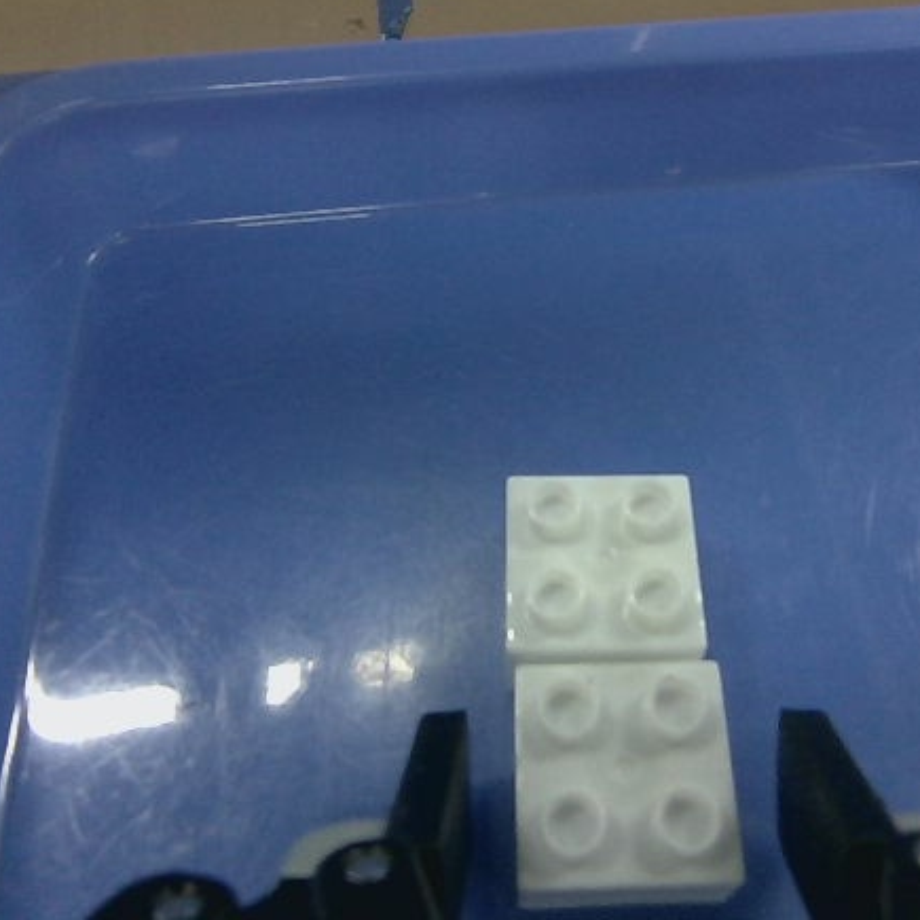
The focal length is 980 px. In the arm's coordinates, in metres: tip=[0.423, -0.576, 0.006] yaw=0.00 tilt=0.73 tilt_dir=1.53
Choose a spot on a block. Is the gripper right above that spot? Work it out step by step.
Block: at (627, 808)
Going straight down, the gripper lands at: (624, 773)
Error right in the image: about -0.002 m
Error up in the image: about -0.010 m
Image right, in the arm's axes = (cos(yaw), sin(yaw)) = (cos(0.00), sin(0.00)) = (1.000, 0.000)
Image up, in the arm's axes = (-sin(yaw), cos(yaw)) = (0.000, 1.000)
Move = error right * image right + error up * image up = -0.002 * (1.000, 0.000) + (-0.010) * (0.000, 1.000) = (-0.002, -0.010) m
New position = tip + move = (0.423, -0.576) + (-0.002, -0.010) = (0.421, -0.586) m
Distance to move = sqrt((-0.002)^2 + (-0.010)^2) = 0.010 m
Lined up (within 0.02 m)? 0.010 < 0.02, so yes
